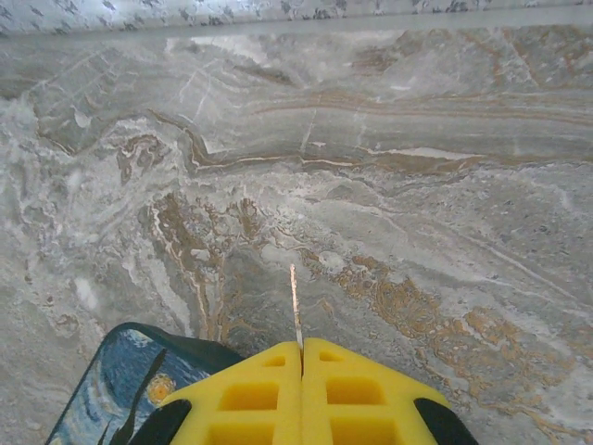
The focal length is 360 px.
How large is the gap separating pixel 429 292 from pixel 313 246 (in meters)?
0.07

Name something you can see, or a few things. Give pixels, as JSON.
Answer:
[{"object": "key", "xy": [295, 306]}]

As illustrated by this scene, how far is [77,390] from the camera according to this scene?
0.16m

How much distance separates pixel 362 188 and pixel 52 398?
0.25 m

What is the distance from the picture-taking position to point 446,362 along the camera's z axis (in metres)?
0.19

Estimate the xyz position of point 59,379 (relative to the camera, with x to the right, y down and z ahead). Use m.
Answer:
(-0.165, 0.109, 0.248)

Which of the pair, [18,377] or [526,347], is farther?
[18,377]

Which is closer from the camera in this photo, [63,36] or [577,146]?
[577,146]

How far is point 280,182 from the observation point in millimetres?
258

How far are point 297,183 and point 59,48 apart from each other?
362 mm

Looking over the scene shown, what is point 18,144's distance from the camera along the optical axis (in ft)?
1.20

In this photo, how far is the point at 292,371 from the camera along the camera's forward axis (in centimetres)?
7.4

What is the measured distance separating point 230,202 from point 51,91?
277 millimetres

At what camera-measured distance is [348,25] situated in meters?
0.30

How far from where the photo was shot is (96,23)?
41.5 cm

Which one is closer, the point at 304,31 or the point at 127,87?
the point at 304,31

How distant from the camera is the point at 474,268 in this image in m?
0.20

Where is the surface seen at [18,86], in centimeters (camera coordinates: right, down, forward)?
(-31.7, -15.5, 40.7)
